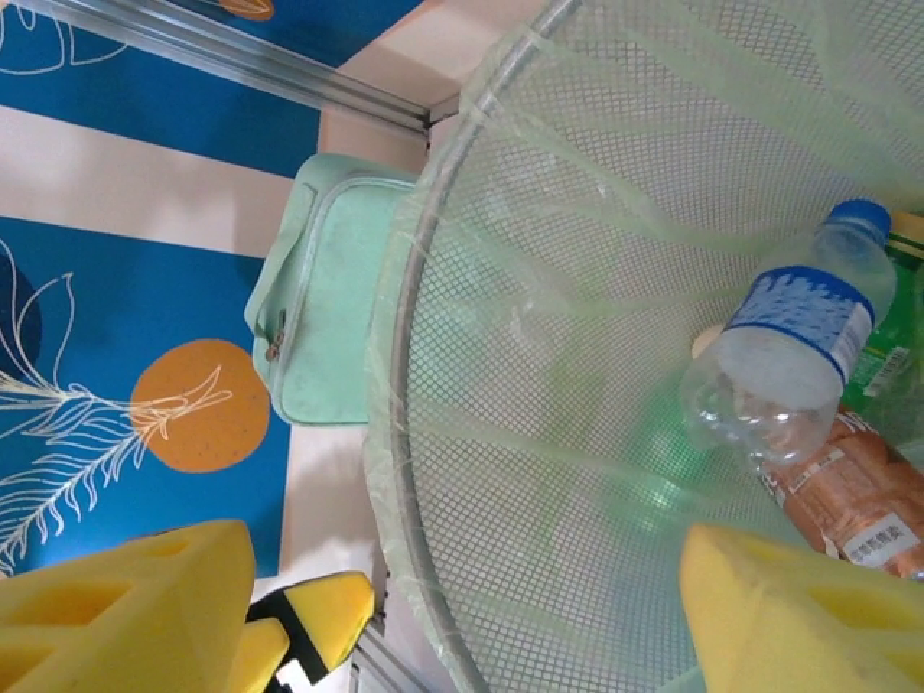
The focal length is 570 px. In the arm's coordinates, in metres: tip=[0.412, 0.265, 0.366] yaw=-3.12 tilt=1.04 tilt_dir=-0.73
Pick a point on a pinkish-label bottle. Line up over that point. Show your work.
Pinkish-label bottle: at (852, 506)
Where the gripper would land: (908, 482)
Error right in the picture ≈ -0.018 m
Error up in the picture ≈ -0.011 m
Picture right, in the arm's axes = (cos(yaw), sin(yaw)) = (cos(-3.12), sin(-3.12)) = (-1.000, -0.022)
Picture up, in the arm's axes = (-sin(yaw), cos(yaw)) = (0.022, -1.000)
Move = error right * picture right + error up * picture up = -0.018 * (-1.000, -0.022) + (-0.011) * (0.022, -1.000) = (0.018, 0.011) m
Target = tip + move = (0.412, 0.265) + (0.018, 0.011) = (0.430, 0.276) m
Distance to move = sqrt(0.018^2 + 0.011^2) = 0.021 m
Already lined up (within 0.02 m)? 0.021 >= 0.02, so no
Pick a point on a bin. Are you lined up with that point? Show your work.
Bin: at (397, 433)
Where the gripper would land: (908, 482)
Error right in the picture ≈ -0.138 m
Error up in the picture ≈ 0.020 m
Picture right, in the arm's axes = (cos(yaw), sin(yaw)) = (cos(-3.12), sin(-3.12)) = (-1.000, -0.022)
Picture up, in the arm's axes = (-sin(yaw), cos(yaw)) = (0.022, -1.000)
Move = error right * picture right + error up * picture up = -0.138 * (-1.000, -0.022) + 0.020 * (0.022, -1.000) = (0.138, -0.017) m
Target = tip + move = (0.412, 0.265) + (0.138, -0.017) = (0.550, 0.248) m
Distance to move = sqrt(0.138^2 + (-0.017)^2) = 0.139 m
Lined up (within 0.02 m)? 0.139 >= 0.02, so no
